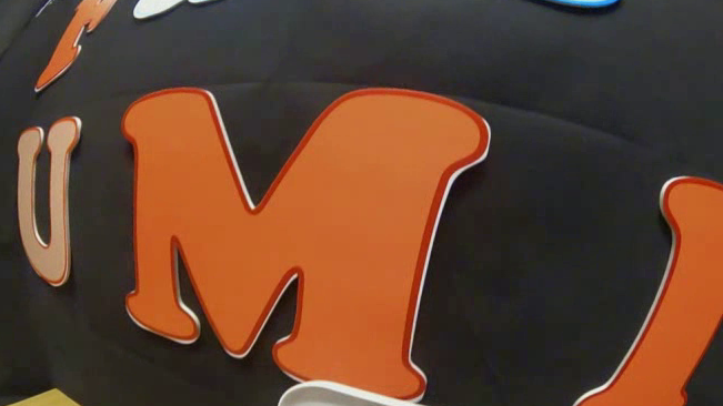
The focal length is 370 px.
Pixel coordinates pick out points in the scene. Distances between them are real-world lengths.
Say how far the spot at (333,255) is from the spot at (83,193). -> roughly 33 cm
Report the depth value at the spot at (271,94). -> roughly 28 cm
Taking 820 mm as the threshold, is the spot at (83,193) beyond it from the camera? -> nope
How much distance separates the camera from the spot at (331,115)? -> roughly 26 cm
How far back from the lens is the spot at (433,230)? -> roughly 24 cm
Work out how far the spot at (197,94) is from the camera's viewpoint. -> roughly 29 cm
